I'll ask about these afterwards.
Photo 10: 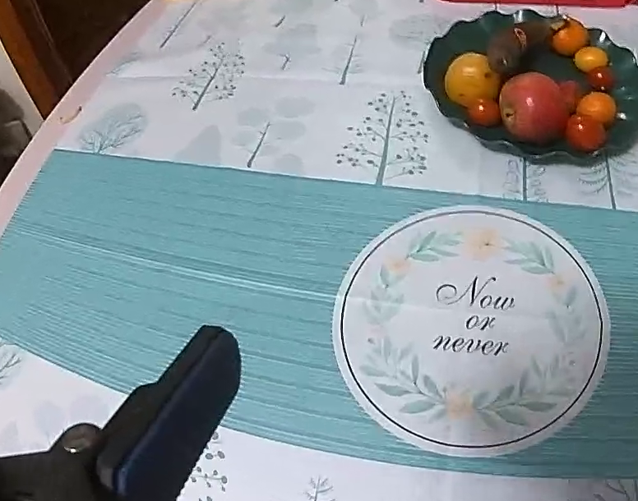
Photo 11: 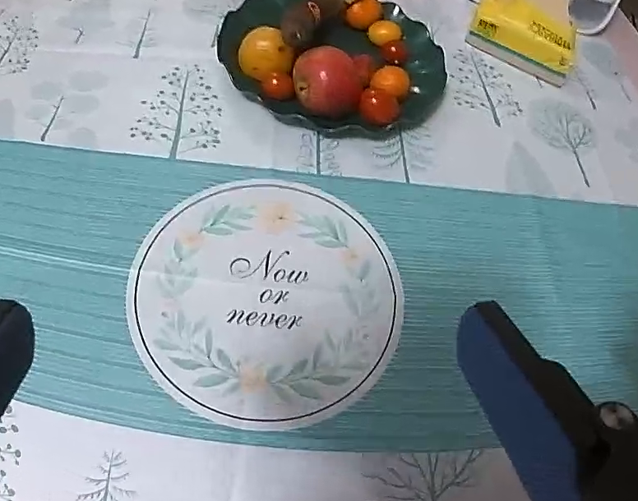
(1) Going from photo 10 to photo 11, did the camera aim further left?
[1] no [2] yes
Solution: [1] no
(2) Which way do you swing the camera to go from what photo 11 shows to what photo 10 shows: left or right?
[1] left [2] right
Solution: [1] left
